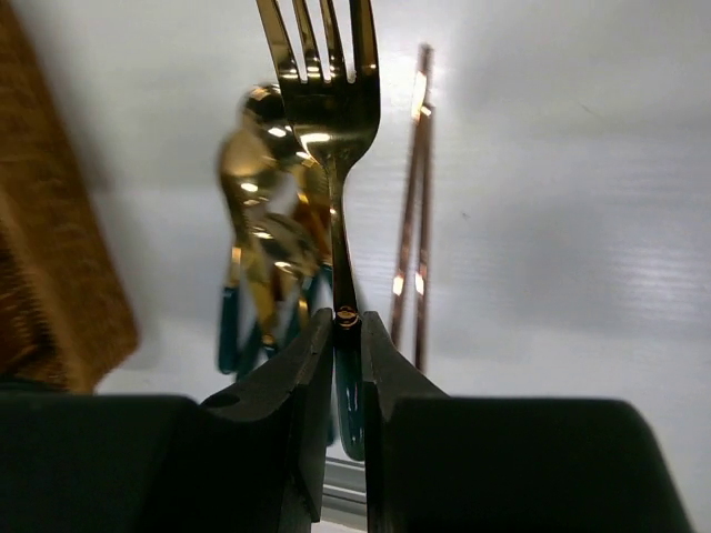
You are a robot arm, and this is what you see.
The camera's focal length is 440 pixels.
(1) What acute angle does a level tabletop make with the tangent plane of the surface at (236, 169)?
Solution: about 13°
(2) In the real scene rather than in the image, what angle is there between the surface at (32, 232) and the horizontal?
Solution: about 71°
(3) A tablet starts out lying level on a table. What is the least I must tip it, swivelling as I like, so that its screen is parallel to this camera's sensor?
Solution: about 32°
